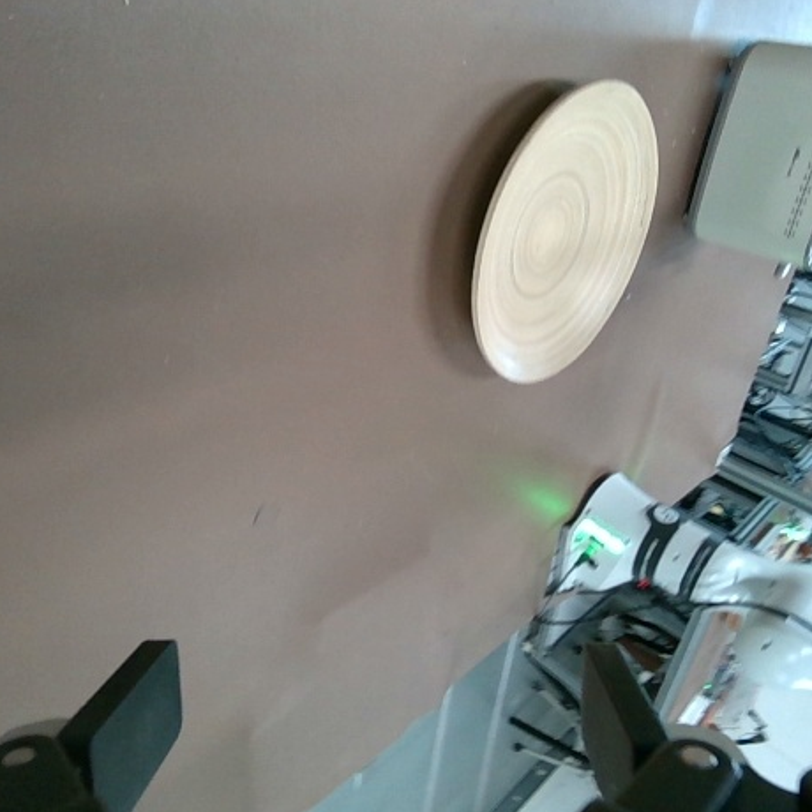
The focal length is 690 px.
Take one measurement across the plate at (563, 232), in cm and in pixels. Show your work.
Physical span ≈ 29.6 cm
Opposite edges: (507, 380), (620, 81)
Span in the image = √((620 − 507)² + (380 − 81)²) = 320 px
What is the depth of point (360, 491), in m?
0.67
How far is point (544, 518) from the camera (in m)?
1.03
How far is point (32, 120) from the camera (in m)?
0.34
